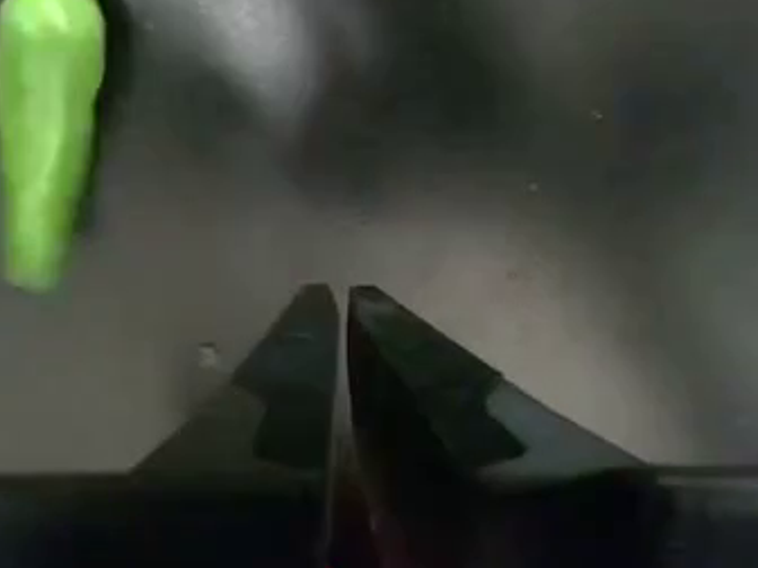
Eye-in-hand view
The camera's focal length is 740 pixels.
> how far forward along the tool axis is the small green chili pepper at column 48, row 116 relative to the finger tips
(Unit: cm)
about 2.0 cm
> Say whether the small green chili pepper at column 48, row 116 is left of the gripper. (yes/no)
yes
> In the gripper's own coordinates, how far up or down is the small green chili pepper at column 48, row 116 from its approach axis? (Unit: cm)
2.7 cm up
